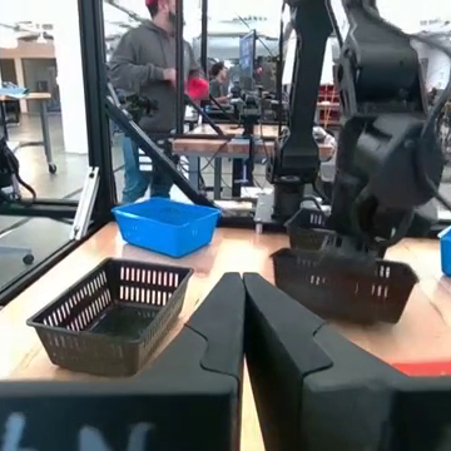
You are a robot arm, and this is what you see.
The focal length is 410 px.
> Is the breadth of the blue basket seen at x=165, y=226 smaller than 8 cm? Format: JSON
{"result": false}
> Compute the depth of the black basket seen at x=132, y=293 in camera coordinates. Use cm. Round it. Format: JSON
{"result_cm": 51}
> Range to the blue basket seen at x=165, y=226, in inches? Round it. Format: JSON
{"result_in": 25}
